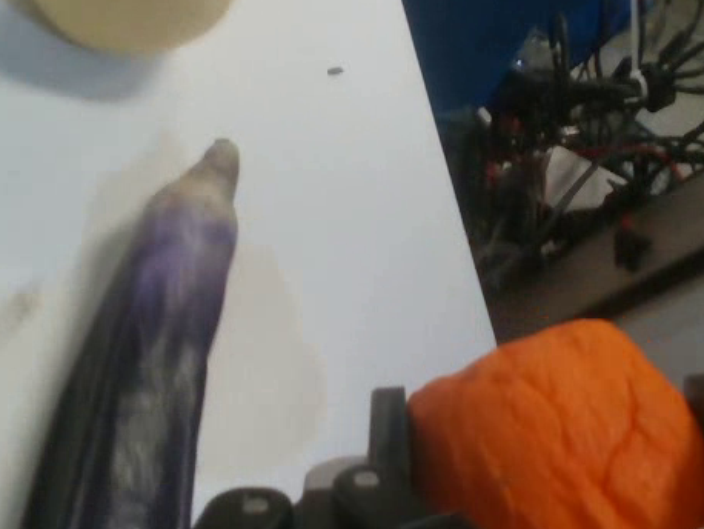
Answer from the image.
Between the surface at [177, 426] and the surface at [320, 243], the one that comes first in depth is the surface at [177, 426].
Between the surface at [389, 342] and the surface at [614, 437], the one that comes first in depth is the surface at [614, 437].
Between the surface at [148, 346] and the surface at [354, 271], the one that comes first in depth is the surface at [148, 346].
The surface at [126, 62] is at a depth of 31.6 cm.
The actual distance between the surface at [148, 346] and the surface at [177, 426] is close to 2.1 cm.
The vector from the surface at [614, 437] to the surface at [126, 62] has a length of 22.4 cm.
